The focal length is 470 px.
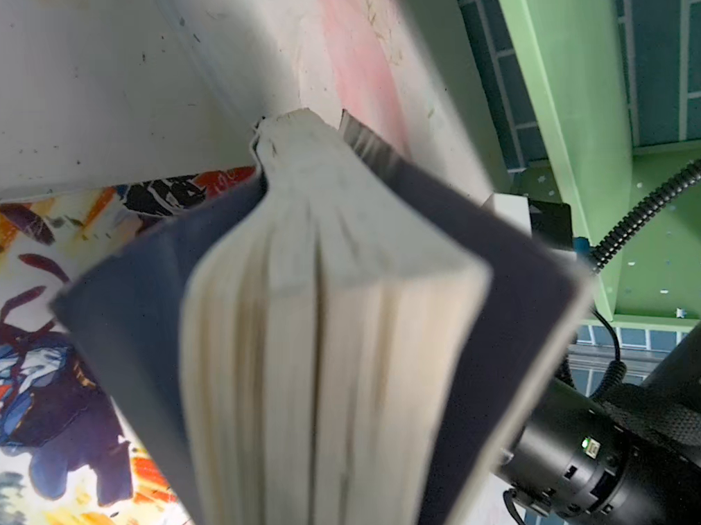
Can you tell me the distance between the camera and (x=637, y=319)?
49.1cm

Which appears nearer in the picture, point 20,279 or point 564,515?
point 20,279

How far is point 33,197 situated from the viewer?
0.167 metres

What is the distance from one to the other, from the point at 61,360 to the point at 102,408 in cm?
2.6

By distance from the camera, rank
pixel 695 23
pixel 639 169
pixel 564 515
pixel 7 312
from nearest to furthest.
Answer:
1. pixel 7 312
2. pixel 564 515
3. pixel 695 23
4. pixel 639 169

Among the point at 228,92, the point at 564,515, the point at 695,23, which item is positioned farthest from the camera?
the point at 695,23

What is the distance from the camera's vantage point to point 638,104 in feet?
1.769

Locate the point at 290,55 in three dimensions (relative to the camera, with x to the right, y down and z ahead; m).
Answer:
(-0.037, -0.114, 0.284)

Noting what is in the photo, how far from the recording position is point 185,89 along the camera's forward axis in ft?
0.734

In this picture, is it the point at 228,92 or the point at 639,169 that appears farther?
the point at 639,169

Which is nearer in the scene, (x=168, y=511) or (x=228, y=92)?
(x=168, y=511)

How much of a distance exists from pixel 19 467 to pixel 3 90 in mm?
125

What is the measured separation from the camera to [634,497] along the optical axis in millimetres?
190

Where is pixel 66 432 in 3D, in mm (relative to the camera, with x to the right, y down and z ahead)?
(-106, 60, 162)

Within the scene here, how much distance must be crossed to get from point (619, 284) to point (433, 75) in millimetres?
287

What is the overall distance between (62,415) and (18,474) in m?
0.022

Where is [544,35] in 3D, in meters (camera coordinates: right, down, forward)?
(0.099, -0.108, 0.258)

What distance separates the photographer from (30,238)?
6.00 inches

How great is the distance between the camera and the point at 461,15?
49.9cm

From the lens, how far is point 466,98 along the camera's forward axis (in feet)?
1.640

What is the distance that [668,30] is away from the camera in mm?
479

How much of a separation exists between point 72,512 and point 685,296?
54.0 cm

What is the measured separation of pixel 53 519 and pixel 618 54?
522 mm
